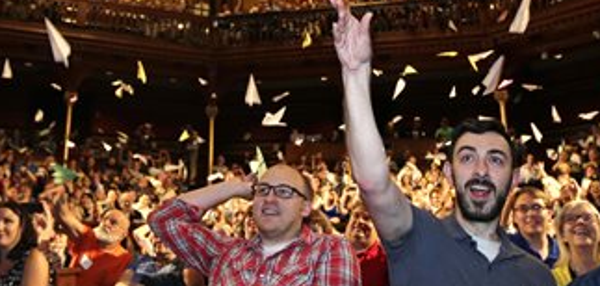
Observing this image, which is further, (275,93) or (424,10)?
(275,93)

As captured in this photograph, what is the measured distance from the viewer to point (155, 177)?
1039 cm

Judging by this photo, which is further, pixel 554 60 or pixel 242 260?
pixel 554 60

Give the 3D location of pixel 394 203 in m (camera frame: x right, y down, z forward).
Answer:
(0.24, 0.16, 1.65)

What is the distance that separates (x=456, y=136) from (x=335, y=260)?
2.03ft

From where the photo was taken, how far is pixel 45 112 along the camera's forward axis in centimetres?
1298

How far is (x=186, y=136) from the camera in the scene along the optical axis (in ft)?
43.9

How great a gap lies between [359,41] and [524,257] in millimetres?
781

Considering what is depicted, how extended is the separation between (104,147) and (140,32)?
2.76 metres

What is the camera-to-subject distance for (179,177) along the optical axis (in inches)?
447

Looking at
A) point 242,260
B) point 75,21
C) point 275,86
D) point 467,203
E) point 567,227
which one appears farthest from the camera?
point 275,86

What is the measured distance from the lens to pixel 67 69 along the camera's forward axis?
11298 mm

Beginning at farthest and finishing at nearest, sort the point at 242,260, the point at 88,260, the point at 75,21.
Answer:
1. the point at 75,21
2. the point at 88,260
3. the point at 242,260

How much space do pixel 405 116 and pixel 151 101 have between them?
19.1 ft

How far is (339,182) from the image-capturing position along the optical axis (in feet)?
30.8

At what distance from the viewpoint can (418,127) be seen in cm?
1364

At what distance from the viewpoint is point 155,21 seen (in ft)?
38.5

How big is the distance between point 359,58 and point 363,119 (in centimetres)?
16

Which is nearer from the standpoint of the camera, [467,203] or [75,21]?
[467,203]

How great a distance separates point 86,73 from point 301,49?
4.22m

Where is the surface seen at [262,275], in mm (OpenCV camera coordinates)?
(-138, 473, 2181)

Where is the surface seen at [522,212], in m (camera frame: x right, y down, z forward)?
(1.20, 0.38, 3.56)

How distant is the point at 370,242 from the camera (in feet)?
13.3
